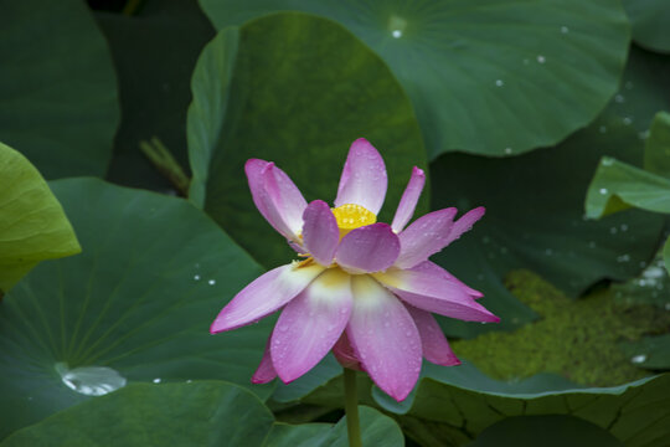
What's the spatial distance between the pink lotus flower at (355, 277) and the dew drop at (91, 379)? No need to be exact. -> 38 centimeters
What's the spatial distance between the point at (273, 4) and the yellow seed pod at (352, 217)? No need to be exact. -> 79 centimeters
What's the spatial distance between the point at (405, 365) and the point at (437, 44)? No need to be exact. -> 87 centimeters
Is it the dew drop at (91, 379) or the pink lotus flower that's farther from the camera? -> the dew drop
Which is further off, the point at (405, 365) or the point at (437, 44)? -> the point at (437, 44)
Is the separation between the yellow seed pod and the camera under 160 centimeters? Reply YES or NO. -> YES
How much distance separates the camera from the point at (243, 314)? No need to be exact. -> 77 centimeters
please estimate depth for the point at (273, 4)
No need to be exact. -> 155 centimeters
